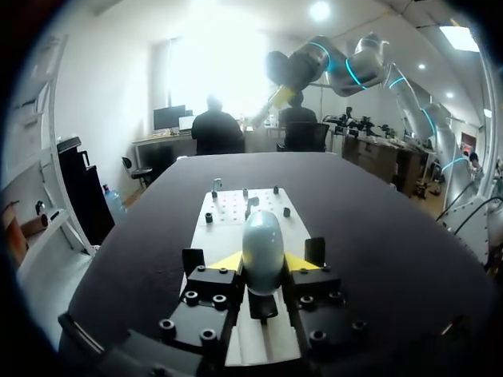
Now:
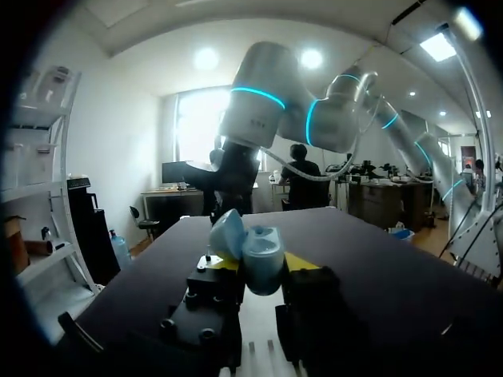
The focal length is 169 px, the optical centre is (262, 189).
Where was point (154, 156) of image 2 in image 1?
[146, 103]
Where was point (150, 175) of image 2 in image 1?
[142, 123]
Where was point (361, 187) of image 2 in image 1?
[357, 141]
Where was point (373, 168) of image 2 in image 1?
[372, 125]
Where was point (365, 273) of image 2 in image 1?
[374, 218]
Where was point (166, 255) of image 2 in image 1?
[167, 197]
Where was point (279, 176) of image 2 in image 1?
[275, 121]
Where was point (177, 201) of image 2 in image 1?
[170, 147]
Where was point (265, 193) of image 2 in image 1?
[260, 137]
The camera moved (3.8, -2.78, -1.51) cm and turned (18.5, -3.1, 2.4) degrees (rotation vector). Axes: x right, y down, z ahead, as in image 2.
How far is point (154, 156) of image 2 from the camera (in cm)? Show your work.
Same point in image 1: (146, 103)
Lens distortion: too large to triangulate
Depth: about 233.9 cm
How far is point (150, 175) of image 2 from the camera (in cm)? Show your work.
Same point in image 1: (142, 123)
Lens distortion: too large to triangulate
Depth: about 223.5 cm
